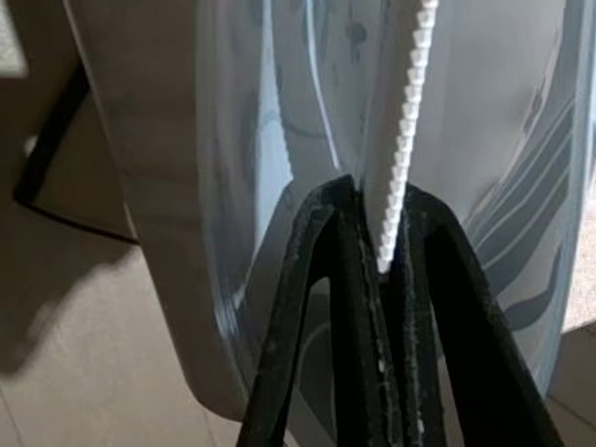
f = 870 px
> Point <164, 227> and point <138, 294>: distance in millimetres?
828mm.
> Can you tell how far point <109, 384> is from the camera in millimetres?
1009mm.
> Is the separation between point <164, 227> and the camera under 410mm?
Yes.
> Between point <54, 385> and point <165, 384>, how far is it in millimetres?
131mm.
